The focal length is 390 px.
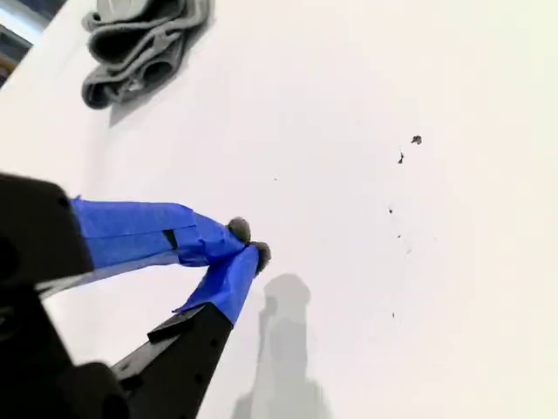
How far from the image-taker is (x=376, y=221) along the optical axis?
146 millimetres

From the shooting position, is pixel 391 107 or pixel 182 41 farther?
pixel 182 41

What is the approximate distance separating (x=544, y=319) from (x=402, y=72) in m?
0.107

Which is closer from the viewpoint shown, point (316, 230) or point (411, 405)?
point (411, 405)

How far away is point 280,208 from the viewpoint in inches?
6.96

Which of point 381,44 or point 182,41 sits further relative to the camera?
point 182,41

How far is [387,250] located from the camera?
140mm

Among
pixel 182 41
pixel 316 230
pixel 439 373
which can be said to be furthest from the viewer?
pixel 182 41

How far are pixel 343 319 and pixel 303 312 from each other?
0.017 metres

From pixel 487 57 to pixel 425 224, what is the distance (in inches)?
2.65

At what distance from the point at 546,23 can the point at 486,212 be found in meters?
0.073

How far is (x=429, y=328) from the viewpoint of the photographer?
0.122 metres

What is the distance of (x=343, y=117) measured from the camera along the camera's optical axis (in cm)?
17.5

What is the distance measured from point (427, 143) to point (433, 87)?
0.024m

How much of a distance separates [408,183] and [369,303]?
0.149ft

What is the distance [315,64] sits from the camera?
20.0cm

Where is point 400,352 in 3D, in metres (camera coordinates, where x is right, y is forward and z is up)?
(0.037, 0.125, -0.045)

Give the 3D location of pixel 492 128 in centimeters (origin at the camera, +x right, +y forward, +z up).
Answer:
(7.1, 13.4, 2.7)

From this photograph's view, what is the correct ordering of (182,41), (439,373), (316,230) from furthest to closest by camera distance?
(182,41), (316,230), (439,373)

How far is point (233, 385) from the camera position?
15.7 centimetres

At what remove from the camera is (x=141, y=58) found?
296 millimetres

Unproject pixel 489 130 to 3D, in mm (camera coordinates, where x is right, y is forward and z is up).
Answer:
(70, 134, 27)

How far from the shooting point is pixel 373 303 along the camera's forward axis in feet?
0.445
